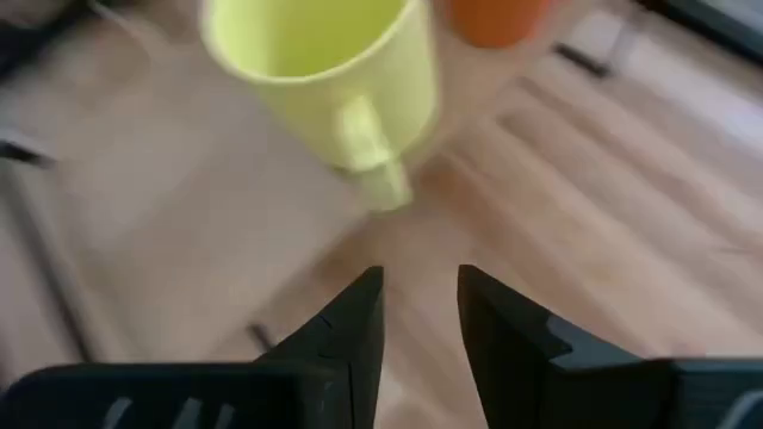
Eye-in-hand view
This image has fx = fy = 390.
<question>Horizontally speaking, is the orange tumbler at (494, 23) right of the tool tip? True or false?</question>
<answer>True.</answer>
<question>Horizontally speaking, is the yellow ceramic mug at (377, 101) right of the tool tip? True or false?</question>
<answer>False.</answer>
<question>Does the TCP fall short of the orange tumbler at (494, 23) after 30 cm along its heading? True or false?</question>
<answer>False.</answer>
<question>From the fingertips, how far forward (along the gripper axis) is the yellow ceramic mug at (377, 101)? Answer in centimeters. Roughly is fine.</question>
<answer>Approximately 7 cm.</answer>
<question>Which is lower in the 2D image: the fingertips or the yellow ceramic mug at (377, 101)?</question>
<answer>The fingertips.</answer>
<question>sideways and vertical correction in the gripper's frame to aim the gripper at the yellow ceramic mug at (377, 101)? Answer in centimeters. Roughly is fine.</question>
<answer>2 cm to the left; 4 cm up.</answer>
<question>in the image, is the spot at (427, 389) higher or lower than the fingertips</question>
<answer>Lower.</answer>
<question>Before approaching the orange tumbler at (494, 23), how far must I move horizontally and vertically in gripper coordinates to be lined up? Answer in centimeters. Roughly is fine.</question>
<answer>4 cm to the right; 8 cm up.</answer>
